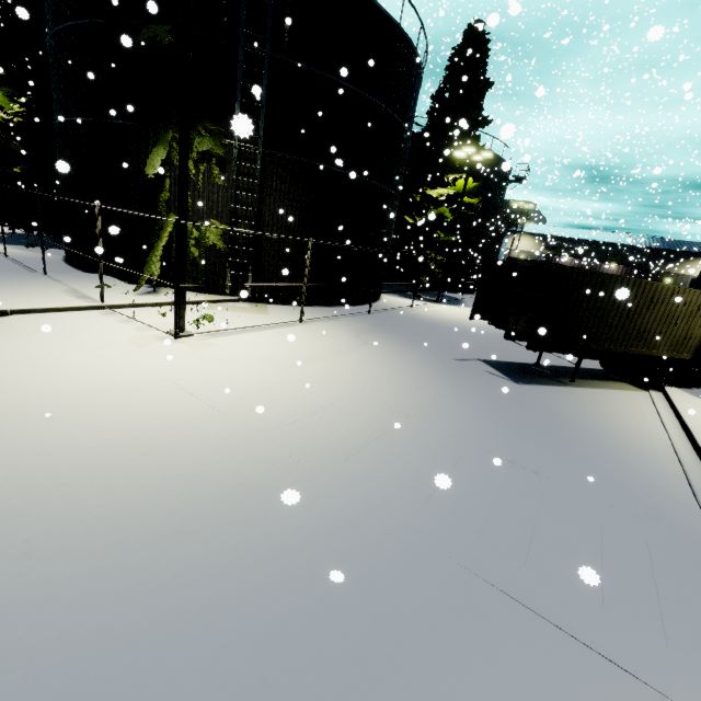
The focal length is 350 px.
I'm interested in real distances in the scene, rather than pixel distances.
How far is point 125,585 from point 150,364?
5.66 meters

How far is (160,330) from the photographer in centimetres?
977

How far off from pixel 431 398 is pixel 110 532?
694 centimetres

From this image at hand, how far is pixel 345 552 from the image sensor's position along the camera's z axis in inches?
162

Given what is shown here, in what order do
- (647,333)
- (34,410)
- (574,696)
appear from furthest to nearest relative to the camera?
(647,333)
(34,410)
(574,696)

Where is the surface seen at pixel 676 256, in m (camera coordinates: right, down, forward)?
(42.27, -12.15, 45.47)

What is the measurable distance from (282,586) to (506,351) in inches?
548

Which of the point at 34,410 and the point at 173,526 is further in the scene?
the point at 34,410

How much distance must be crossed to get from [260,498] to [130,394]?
12.3 ft

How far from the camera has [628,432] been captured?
891 cm

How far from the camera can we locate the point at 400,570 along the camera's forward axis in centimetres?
401

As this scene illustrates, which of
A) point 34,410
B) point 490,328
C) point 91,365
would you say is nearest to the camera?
point 34,410

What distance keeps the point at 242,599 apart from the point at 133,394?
478 cm

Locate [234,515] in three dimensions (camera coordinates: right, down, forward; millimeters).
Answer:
(-1441, 2056, 4371)

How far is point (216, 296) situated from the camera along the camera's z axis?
1477cm

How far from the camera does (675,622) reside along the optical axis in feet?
12.9

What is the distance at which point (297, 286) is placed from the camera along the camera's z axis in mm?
16000

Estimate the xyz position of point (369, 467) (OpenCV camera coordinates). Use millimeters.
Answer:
(313, 1907, 5730)

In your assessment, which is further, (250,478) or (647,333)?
(647,333)

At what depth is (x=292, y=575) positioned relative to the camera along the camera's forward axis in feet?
12.3

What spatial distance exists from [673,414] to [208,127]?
1822 cm

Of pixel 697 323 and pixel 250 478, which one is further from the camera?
pixel 697 323

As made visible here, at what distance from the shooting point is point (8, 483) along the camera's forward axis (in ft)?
14.0
